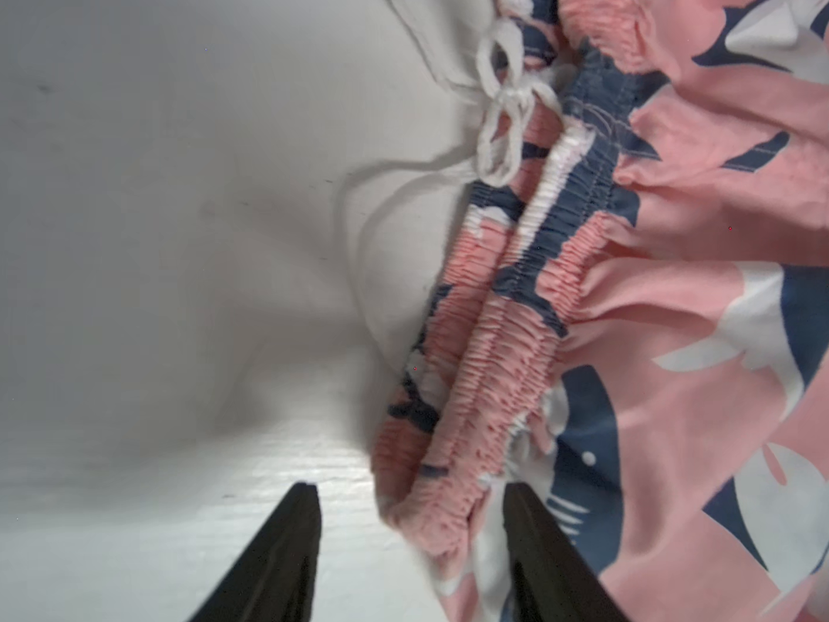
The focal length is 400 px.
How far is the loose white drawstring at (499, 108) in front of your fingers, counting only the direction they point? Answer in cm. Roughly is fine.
7 centimeters from the fingertips.
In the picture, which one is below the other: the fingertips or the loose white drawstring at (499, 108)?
In the picture, the fingertips are below the loose white drawstring at (499, 108).
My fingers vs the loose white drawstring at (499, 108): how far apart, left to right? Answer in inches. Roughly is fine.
Close to 1 inch right.
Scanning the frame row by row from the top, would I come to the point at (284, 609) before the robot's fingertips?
No.
